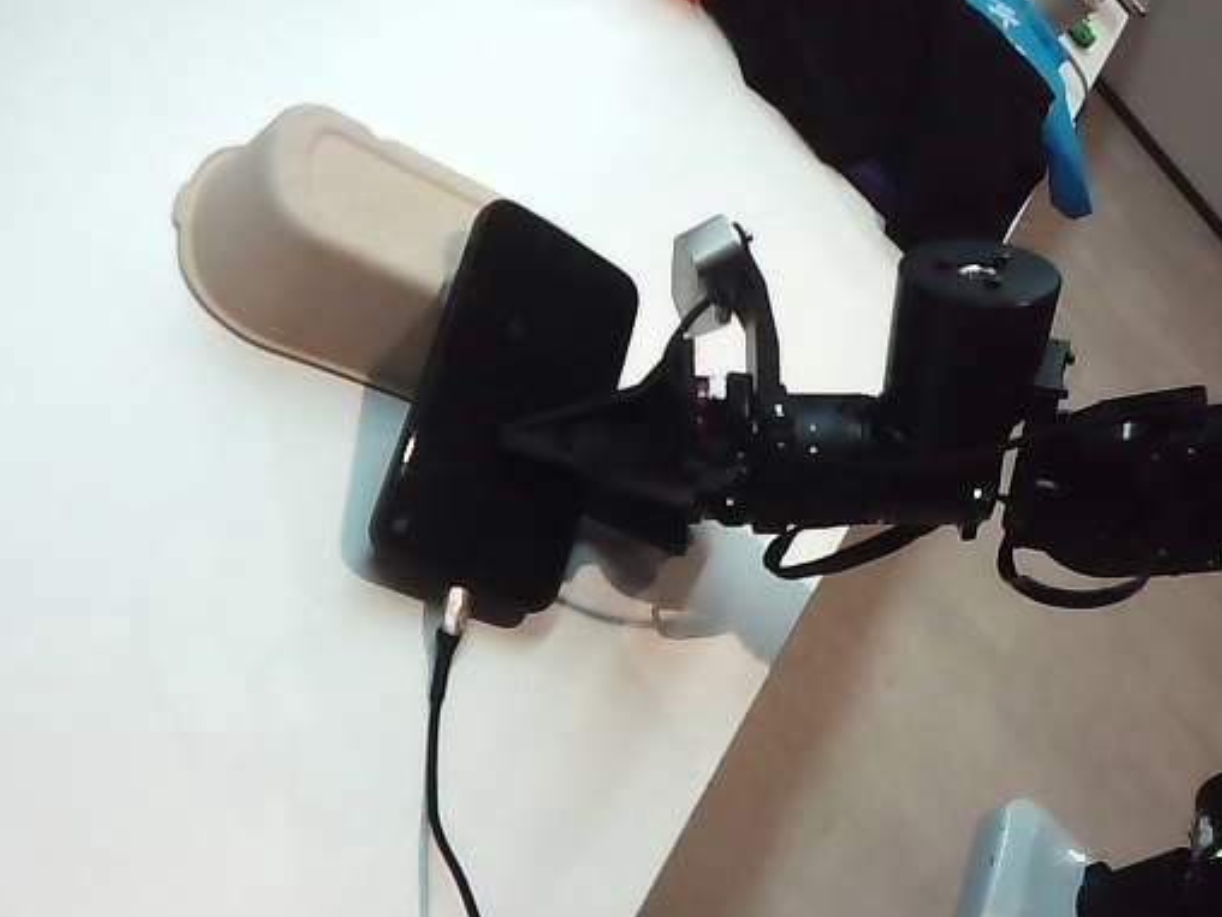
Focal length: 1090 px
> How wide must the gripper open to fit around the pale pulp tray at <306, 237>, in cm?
Probably around 11.5 centimetres.
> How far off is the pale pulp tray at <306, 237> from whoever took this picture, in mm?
About 419 millimetres from the camera.
